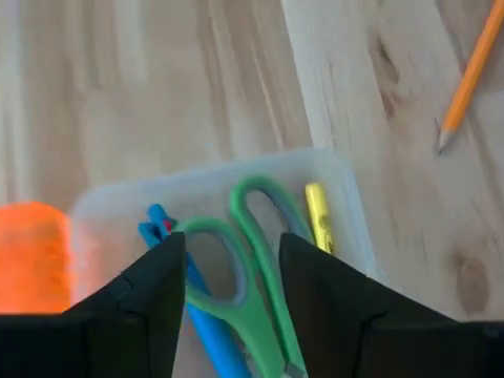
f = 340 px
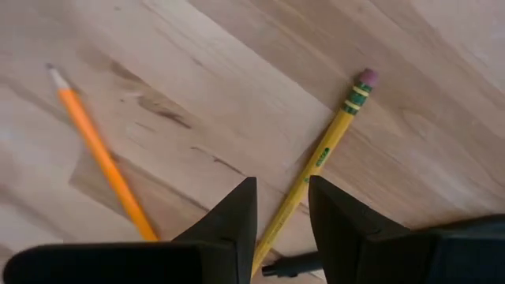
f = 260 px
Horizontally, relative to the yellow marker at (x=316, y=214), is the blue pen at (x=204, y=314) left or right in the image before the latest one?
left
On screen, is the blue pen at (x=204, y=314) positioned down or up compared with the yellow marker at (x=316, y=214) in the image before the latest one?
down
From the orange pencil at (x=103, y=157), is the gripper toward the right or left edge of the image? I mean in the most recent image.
right
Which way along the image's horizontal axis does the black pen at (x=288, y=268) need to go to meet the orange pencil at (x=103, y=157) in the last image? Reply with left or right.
left
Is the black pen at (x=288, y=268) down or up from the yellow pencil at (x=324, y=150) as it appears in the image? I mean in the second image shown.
down
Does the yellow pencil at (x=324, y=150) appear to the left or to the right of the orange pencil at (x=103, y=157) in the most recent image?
right
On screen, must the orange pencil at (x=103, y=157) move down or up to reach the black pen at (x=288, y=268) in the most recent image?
down
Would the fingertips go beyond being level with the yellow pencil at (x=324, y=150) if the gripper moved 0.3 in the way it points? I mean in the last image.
no
